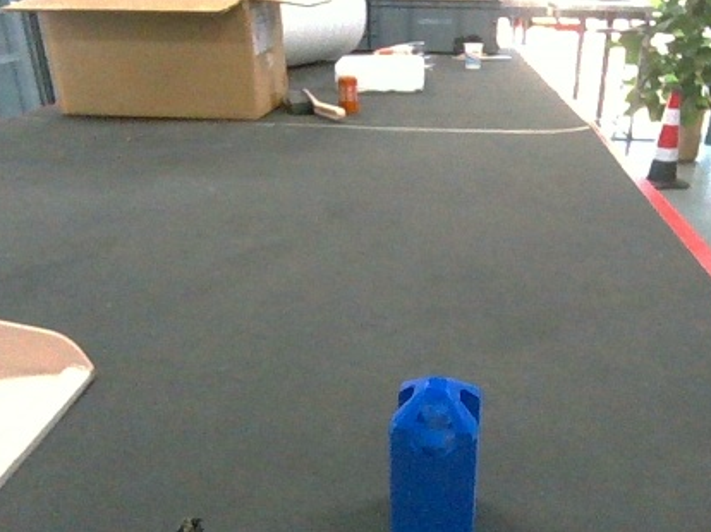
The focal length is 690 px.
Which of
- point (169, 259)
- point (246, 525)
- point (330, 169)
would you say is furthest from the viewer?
point (330, 169)

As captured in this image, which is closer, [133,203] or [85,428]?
[85,428]

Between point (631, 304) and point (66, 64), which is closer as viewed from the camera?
point (631, 304)

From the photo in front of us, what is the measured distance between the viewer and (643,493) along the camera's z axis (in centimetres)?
39.6

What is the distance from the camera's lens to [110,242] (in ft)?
2.75

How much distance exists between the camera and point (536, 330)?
60.8 centimetres

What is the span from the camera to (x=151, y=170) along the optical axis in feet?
3.72

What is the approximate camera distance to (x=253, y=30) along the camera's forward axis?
1469 mm

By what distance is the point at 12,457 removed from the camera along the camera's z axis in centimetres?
44.7

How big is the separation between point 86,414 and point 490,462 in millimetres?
289

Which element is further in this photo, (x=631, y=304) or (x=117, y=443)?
(x=631, y=304)

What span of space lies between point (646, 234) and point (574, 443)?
482 millimetres

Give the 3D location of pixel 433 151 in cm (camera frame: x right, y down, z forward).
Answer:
(14.2, -20.2, 123.7)

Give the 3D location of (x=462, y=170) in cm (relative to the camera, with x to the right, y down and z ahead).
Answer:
(17.6, -15.3, 111.2)

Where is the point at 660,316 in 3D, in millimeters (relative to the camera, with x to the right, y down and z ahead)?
(294, 48, 631)

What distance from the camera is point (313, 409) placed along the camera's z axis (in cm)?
49.6

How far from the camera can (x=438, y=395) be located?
338 mm

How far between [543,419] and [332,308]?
0.25 m

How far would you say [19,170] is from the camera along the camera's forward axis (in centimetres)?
113.8

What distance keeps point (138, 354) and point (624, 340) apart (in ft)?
1.38

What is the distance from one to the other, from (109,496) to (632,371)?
40.0 cm

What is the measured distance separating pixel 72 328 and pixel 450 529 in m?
0.42

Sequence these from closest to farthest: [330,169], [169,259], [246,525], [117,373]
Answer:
[246,525] < [117,373] < [169,259] < [330,169]
